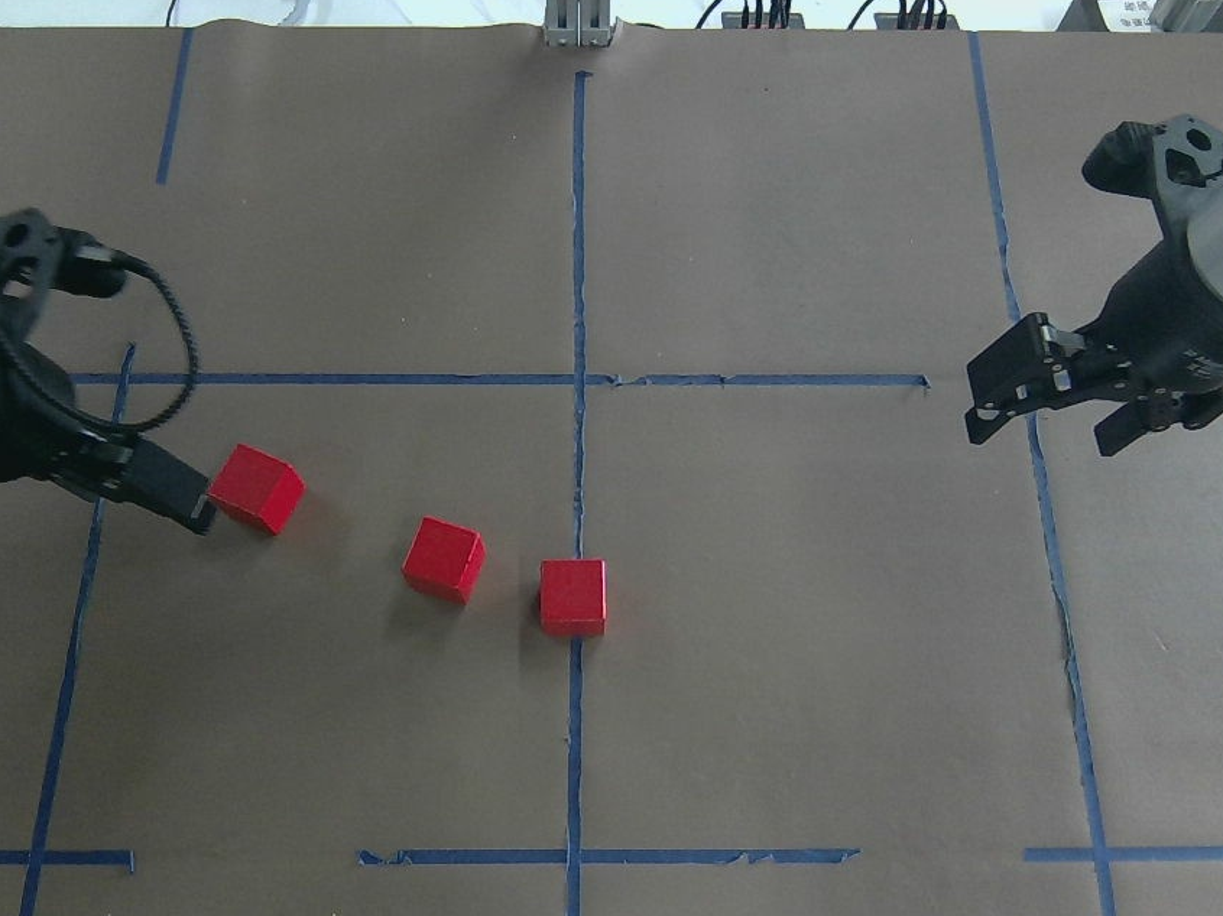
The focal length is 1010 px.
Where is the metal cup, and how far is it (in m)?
(1180, 6), 1.078 m
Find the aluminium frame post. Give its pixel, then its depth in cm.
(576, 13), 99.0 cm
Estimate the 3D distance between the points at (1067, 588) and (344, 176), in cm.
75.3
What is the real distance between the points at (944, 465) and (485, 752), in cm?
45.5
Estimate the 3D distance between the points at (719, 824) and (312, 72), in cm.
82.0
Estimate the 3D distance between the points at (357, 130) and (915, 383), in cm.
58.5
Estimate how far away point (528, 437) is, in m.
0.88
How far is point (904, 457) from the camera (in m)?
0.87
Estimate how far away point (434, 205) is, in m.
0.96
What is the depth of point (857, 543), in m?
0.85
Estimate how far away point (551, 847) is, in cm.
75.9
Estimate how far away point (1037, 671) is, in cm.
80.9
